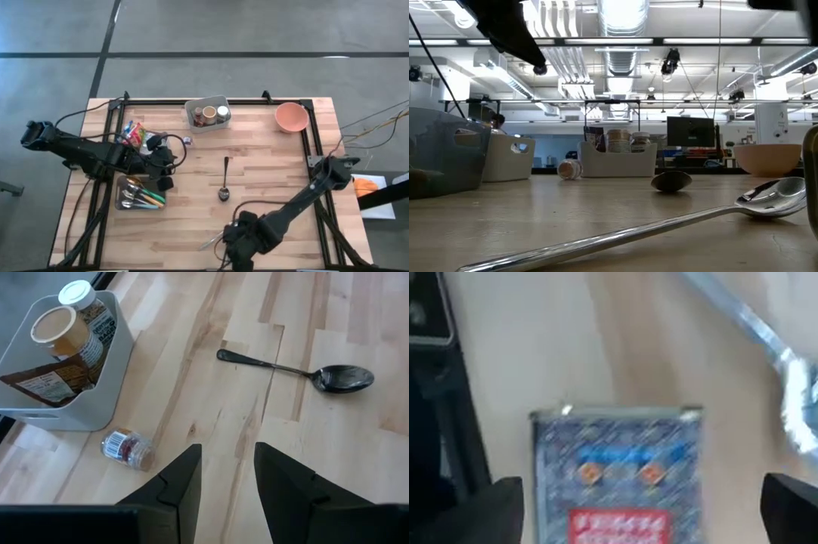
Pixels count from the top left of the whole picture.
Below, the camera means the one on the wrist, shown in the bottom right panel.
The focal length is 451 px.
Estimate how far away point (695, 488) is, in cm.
15.9
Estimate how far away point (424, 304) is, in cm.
18.6
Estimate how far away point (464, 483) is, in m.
0.222
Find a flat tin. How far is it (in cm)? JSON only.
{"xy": [619, 516], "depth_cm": 16.3}
